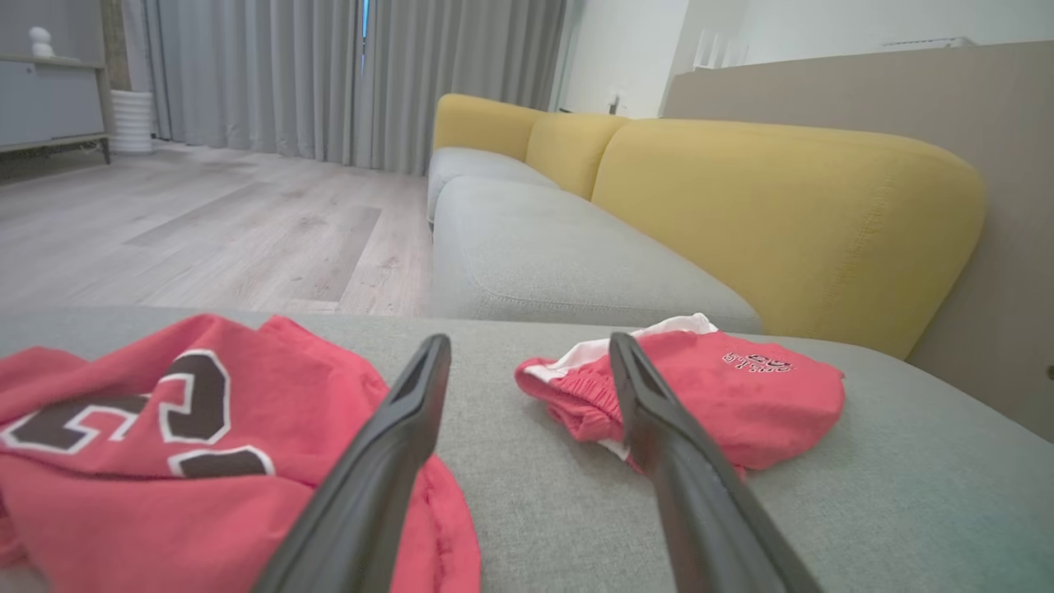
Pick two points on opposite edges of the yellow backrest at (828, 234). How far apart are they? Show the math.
Actual size ≈ 109.7 cm
Edge pixels: (594, 190), (967, 260)
Size in pixels = √((967 − 594)² + (260 − 190)²) = 380 px
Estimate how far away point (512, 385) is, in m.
0.30
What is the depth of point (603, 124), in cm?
163.8
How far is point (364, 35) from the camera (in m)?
2.88
